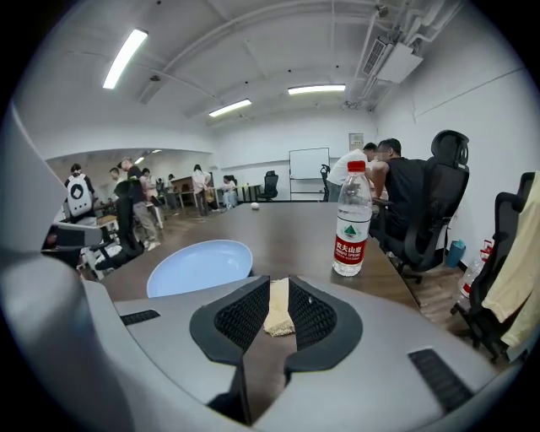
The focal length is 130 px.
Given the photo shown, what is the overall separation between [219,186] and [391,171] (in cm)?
523.0

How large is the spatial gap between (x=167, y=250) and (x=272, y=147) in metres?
4.145

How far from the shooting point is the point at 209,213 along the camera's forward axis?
3690 mm

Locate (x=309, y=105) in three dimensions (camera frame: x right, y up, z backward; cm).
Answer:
(94.2, 321.7, -305.5)

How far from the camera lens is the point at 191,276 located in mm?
255

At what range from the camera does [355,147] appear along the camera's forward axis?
10.225 feet

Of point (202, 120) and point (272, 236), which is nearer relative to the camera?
point (272, 236)

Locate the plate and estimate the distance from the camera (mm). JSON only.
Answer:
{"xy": [198, 263], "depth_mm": 297}

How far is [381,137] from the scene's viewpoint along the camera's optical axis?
255.7cm

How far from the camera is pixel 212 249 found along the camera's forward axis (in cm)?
35.3

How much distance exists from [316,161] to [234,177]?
9.645 feet

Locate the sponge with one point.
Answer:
(278, 308)

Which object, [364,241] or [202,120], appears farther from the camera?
[202,120]

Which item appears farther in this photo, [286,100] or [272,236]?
[286,100]

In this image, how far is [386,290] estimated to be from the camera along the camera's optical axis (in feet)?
0.568

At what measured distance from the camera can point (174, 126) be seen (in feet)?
8.647

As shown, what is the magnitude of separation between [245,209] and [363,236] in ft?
2.508

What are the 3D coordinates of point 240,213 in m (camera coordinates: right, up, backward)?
(-0.228, -0.001, -0.775)

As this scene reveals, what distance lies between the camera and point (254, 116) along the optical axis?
360.7 centimetres
